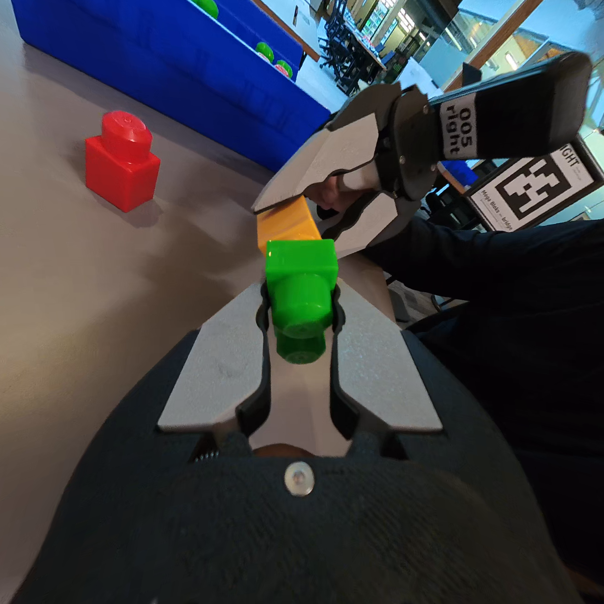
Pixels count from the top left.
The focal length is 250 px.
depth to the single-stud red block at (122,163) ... 16.8 centimetres.
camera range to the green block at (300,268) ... 10.7 centimetres.
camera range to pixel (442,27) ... 481.2 centimetres.
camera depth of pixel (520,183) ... 83.3 centimetres.
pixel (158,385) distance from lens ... 7.3 centimetres.
